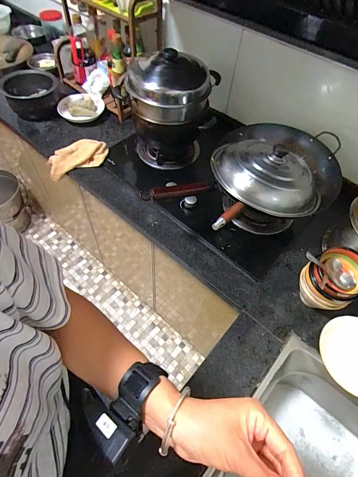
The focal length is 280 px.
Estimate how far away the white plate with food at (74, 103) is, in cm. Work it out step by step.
Opposite edges: (56, 107), (105, 107)
Physical span ≈ 19.9 cm
Apparent span = 105 - 56 = 49 px
Distance from the camera = focal length × physical span / apparent span = 280 × 19.9 / 49 = 113.7 cm
